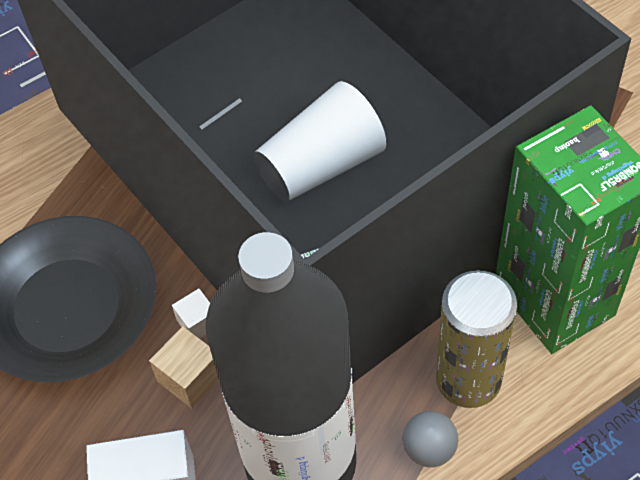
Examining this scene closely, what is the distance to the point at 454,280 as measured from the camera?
2.765 feet

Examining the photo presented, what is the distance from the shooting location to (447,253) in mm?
891

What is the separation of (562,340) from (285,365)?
1.086 ft

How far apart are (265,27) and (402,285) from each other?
385 mm

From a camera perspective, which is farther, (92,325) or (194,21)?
(194,21)

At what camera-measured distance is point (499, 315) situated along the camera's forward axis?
824 millimetres

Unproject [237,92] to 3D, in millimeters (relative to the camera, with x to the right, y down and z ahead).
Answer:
(-78, -140, 1110)

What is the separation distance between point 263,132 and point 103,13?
180 mm

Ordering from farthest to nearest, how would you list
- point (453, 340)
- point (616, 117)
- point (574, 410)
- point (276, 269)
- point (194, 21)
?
point (194, 21) → point (616, 117) → point (574, 410) → point (453, 340) → point (276, 269)

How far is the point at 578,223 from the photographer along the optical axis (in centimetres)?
79.4

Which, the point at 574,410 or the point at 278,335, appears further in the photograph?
the point at 574,410

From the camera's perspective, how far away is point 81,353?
3.170 feet

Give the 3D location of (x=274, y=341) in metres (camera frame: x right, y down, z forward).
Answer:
(-0.026, 0.059, 0.679)

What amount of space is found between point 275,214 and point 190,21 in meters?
0.235

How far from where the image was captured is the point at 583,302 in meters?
0.899

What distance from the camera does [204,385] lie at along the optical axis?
0.938 metres

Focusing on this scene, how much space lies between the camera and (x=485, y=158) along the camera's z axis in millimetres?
817
